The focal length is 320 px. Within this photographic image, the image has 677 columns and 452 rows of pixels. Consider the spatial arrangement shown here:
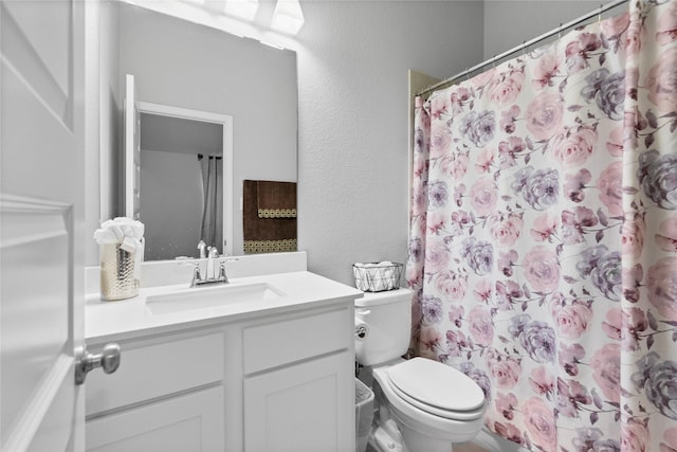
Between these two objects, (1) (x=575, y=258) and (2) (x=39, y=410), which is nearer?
(2) (x=39, y=410)

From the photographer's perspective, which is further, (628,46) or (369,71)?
(369,71)

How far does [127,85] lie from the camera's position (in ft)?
4.16

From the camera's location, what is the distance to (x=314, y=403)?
1.10 m

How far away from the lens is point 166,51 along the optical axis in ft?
4.35

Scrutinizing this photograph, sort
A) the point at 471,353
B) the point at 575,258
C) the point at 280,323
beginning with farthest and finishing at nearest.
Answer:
the point at 471,353 > the point at 575,258 > the point at 280,323

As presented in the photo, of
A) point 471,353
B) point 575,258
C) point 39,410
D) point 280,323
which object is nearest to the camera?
point 39,410

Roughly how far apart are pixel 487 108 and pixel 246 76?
1171mm

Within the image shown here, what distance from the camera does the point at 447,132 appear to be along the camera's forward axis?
1.80 meters

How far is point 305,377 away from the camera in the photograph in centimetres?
108

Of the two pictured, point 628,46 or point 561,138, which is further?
point 561,138

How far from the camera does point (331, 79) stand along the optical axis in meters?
1.71

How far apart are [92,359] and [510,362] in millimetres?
1613

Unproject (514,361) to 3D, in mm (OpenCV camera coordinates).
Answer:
(819, 629, 1508)

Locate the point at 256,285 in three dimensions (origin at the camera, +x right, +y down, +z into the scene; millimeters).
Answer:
(-341, 246, 1350)

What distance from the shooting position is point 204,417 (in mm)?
921

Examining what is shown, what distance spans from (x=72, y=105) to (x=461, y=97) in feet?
5.54

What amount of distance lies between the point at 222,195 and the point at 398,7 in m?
1.53

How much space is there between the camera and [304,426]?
1076 mm

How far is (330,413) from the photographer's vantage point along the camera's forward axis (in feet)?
3.72

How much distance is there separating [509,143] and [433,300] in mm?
913

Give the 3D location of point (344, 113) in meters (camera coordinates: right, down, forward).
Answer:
(0.03, -0.61, 1.76)

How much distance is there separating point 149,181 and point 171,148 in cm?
16
